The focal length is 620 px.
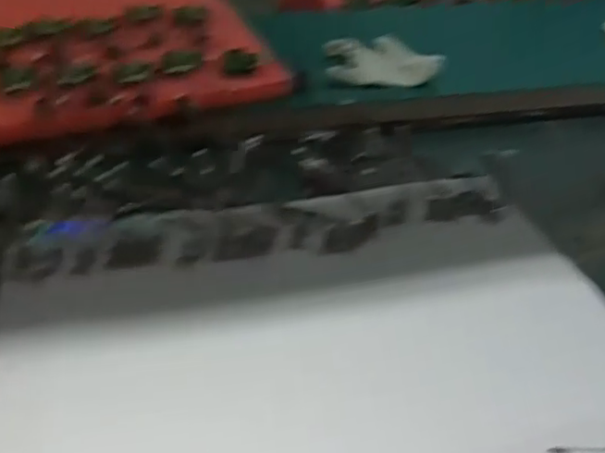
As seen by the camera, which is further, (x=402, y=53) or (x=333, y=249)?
(x=402, y=53)

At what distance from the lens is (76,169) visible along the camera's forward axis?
67.1 cm

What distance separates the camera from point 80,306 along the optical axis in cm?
53.0

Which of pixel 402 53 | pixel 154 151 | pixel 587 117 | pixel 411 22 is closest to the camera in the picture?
pixel 154 151

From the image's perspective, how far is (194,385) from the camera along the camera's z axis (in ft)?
1.788

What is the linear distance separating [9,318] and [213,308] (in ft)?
0.548

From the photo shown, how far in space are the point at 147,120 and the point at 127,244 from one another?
0.192 meters

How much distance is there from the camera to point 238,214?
0.602 metres

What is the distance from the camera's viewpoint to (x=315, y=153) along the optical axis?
713mm

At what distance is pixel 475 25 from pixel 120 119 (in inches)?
24.23

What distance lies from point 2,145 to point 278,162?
0.297 m

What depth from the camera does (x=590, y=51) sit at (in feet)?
3.103

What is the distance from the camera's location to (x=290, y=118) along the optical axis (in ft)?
2.440

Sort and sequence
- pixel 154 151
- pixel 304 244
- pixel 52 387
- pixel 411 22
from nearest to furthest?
pixel 52 387 → pixel 304 244 → pixel 154 151 → pixel 411 22

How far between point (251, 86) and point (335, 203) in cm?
22.9

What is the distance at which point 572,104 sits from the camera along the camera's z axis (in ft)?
2.582

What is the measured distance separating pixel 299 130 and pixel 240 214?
0.586 ft

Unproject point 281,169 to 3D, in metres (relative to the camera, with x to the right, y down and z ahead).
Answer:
(-0.023, -0.063, 0.693)

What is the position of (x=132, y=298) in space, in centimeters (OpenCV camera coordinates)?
(-15.0, 6.3, 54.8)

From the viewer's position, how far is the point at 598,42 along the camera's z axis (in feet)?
3.157

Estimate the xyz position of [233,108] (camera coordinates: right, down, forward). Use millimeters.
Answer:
(-82, -140, 736)

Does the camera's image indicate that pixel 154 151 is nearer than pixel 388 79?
Yes

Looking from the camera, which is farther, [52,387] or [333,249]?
[333,249]
